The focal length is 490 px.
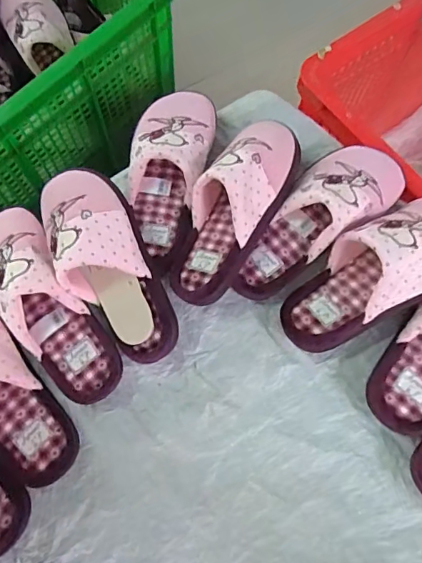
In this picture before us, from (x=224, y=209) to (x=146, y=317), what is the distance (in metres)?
0.158

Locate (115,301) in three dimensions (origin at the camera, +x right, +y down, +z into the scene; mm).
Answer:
(-107, 19, 538)

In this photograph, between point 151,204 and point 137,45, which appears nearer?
point 151,204

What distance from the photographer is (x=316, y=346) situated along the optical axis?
53.8 centimetres

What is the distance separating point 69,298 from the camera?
52.4 cm

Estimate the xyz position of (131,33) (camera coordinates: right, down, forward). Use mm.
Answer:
(-125, -385, 707)

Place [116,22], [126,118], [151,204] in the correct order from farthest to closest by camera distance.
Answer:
[126,118] → [116,22] → [151,204]

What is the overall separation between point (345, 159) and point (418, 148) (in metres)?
0.746

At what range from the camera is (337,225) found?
0.530 meters

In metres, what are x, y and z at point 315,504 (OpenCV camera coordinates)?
(0.104, 0.223, 0.535)

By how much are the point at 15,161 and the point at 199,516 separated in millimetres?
568

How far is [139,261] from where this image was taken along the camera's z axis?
0.520 meters

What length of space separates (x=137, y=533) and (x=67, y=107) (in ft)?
1.974

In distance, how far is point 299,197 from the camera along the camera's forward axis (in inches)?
21.52

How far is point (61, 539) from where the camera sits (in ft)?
1.682

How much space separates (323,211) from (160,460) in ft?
1.107

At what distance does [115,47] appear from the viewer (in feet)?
2.349

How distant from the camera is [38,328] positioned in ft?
1.753

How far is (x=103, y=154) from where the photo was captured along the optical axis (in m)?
0.880

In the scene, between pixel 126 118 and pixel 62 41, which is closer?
pixel 62 41

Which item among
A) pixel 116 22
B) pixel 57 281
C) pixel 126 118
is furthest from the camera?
pixel 126 118

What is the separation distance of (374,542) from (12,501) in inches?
14.16

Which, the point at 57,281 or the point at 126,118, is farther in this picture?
the point at 126,118
